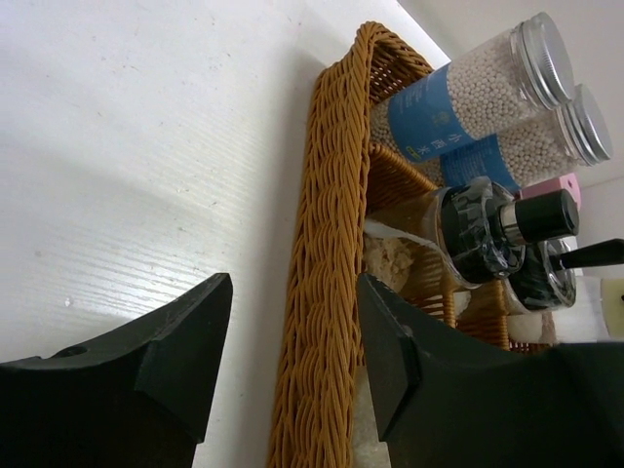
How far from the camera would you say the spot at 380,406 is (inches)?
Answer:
around 4.2 in
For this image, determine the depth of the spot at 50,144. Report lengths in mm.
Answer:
around 180 mm
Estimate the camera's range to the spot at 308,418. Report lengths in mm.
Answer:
around 194 mm
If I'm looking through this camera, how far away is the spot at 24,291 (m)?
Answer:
around 0.160 m
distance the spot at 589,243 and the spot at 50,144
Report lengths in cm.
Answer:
around 94.9 cm
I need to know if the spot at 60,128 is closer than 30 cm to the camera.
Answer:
yes
